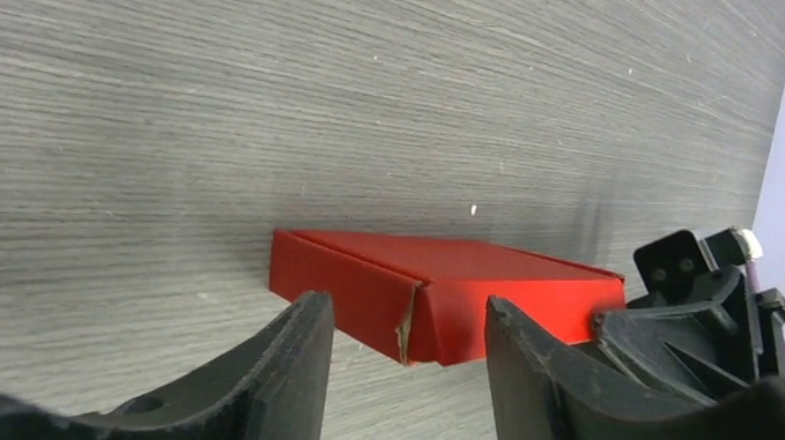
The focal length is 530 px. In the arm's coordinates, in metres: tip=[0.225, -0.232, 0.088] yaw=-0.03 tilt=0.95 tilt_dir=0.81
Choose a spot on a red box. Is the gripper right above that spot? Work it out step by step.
Red box: at (411, 294)
Where the gripper would land: (405, 307)
Gap right in the image ≈ -0.001 m
Gap up in the image ≈ 0.004 m
Image right, in the arm's axes = (cos(yaw), sin(yaw)) = (cos(-0.03), sin(-0.03)) = (1.000, -0.030)
Image up, in the arm's axes = (-sin(yaw), cos(yaw)) = (0.030, 1.000)
Move = gap right × image right + gap up × image up = -0.001 × (1.000, -0.030) + 0.004 × (0.030, 1.000) = (-0.001, 0.004) m
New position = tip + move = (0.225, -0.232) + (-0.001, 0.004) = (0.224, -0.228) m
Distance to move = √((-0.001)² + 0.004²) = 0.004 m
Lined up (within 0.02 m)? 0.004 < 0.02, so yes
